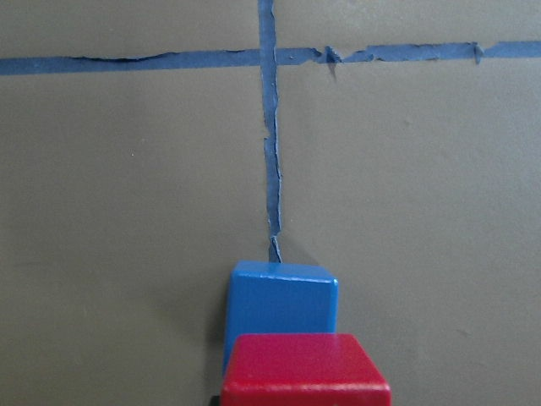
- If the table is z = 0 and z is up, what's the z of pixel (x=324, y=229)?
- 0.0in.
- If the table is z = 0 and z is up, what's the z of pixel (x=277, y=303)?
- 2.0in.
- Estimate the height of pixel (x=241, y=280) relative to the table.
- 2.0in.
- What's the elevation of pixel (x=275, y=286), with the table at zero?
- 2.0in.
